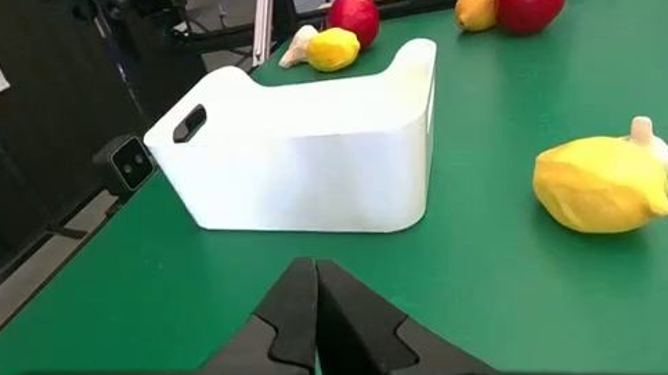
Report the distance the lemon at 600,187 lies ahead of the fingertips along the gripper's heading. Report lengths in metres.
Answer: 0.112
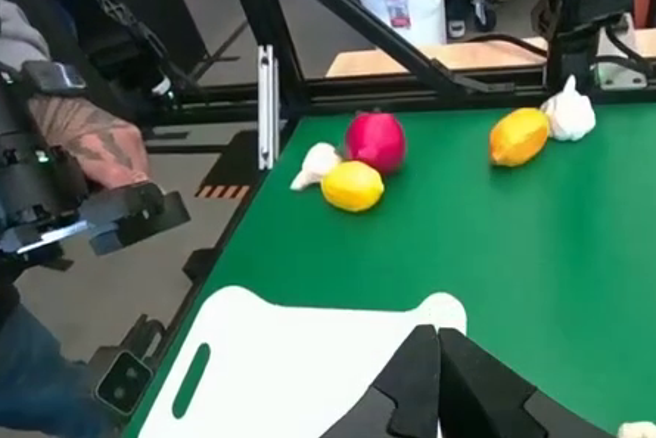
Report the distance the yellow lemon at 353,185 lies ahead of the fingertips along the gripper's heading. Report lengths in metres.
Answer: 0.391
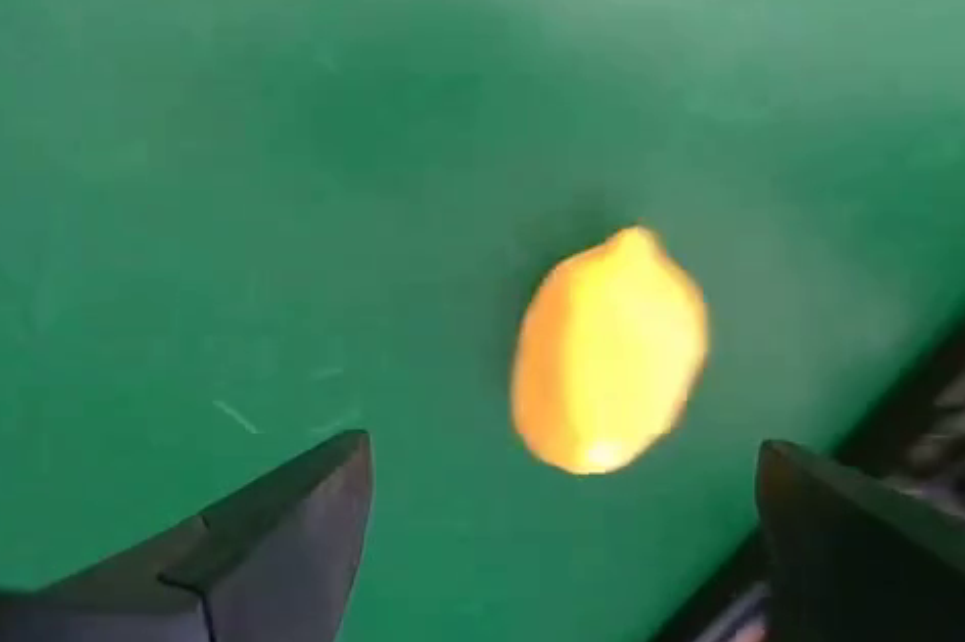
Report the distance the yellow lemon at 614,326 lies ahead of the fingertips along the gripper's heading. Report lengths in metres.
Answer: 0.071
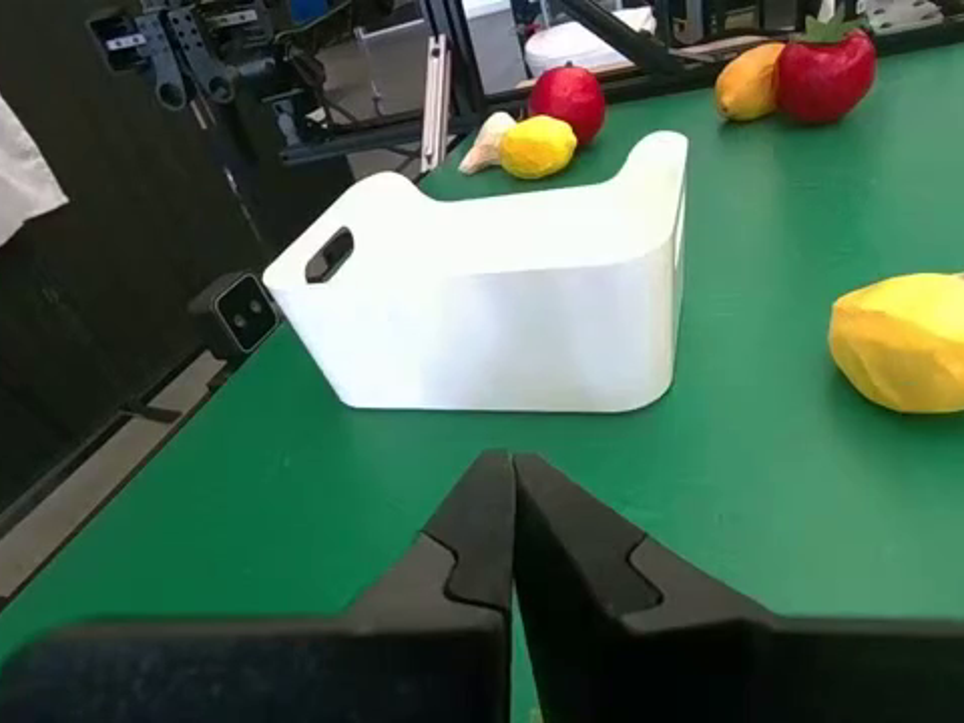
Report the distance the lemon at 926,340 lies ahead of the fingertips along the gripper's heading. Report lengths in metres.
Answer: 0.113
